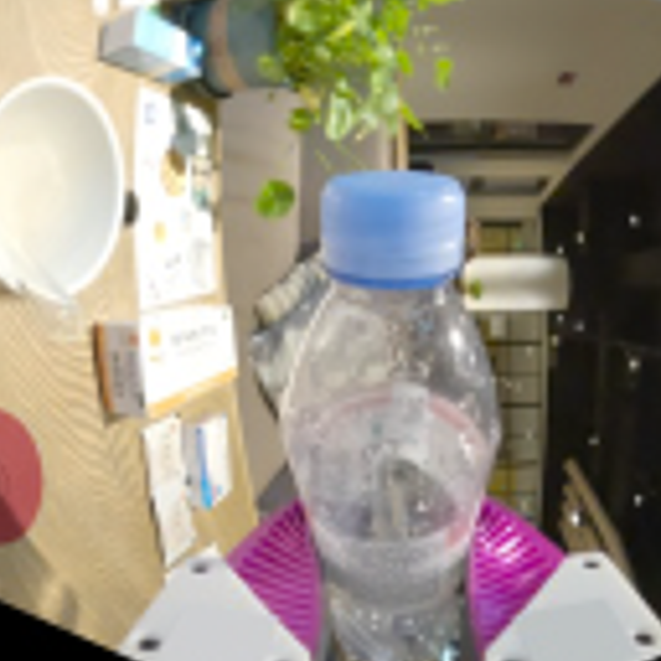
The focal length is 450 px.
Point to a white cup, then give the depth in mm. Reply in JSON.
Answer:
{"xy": [38, 188], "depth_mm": 181}

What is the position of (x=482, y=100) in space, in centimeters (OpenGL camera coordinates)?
(101.9, 161.3, -273.1)

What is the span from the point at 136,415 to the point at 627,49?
2607 mm

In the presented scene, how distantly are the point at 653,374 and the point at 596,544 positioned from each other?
2.326 meters

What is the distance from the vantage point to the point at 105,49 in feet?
0.934

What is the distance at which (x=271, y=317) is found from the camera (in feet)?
3.891

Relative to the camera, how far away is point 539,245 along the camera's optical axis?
5457 millimetres

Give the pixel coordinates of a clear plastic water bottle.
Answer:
(384, 415)

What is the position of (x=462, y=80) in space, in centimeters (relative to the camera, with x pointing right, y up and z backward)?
(77.0, 155.9, -240.3)

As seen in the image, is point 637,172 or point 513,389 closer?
point 637,172

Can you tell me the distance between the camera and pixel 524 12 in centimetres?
151.6

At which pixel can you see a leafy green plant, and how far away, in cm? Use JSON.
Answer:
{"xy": [348, 23], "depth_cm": 34.3}

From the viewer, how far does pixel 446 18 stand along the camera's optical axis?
5.476 ft

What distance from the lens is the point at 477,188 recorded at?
540.0 cm

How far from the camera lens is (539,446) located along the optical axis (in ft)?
19.520

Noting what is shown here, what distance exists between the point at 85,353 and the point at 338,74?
36.1 cm

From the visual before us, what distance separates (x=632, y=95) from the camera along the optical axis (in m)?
2.178

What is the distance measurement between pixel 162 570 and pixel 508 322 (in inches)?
237.06

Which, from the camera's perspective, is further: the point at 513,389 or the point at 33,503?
the point at 513,389

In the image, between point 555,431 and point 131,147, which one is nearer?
point 131,147
